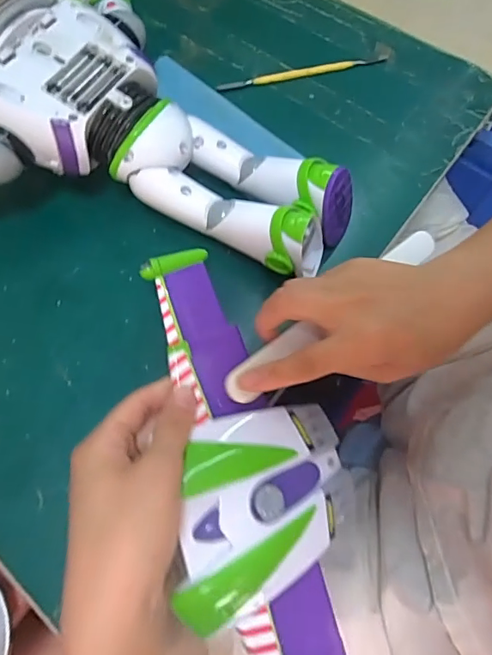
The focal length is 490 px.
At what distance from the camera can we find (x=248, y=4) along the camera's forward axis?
0.451m

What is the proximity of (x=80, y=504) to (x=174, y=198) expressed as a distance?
19.2 centimetres

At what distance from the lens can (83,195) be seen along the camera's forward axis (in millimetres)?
368

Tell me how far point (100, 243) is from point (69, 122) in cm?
9.2

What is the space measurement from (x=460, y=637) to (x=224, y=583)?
0.641 ft

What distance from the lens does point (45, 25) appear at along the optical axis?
30.5 centimetres

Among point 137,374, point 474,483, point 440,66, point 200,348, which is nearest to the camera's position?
point 200,348

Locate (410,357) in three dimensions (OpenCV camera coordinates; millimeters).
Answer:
(95, 12, 284)

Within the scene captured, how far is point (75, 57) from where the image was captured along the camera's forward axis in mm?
309

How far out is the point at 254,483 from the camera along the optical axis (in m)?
0.279

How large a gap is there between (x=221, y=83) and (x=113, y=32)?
116 mm

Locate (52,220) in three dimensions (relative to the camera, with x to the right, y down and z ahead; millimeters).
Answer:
(-146, -86, 366)

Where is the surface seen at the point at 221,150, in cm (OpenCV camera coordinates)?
(-1.8, -13.7, 34.8)

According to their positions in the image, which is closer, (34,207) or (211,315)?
(211,315)

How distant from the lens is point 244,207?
327mm

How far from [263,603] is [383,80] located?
41.1 cm

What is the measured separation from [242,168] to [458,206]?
0.922 ft

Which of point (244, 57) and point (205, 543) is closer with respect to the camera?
point (205, 543)

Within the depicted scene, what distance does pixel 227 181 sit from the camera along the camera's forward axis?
359mm

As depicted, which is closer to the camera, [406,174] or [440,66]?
[406,174]

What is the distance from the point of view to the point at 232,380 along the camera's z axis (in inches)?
11.57

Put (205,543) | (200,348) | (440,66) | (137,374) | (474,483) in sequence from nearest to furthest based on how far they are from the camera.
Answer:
(205,543)
(200,348)
(137,374)
(474,483)
(440,66)

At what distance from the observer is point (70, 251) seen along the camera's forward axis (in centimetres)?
36.0
